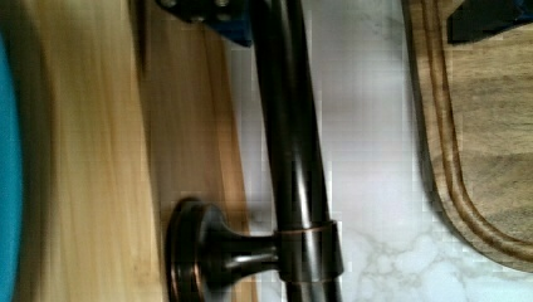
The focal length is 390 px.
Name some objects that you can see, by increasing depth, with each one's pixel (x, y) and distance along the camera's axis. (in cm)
1. teal plate: [10, 150]; 9.3 cm
2. wooden cutting board: [126, 108]; 11.2 cm
3. dark bronze metal handle: [205, 258]; 13.9 cm
4. wooden cutting board: [475, 100]; 20.8 cm

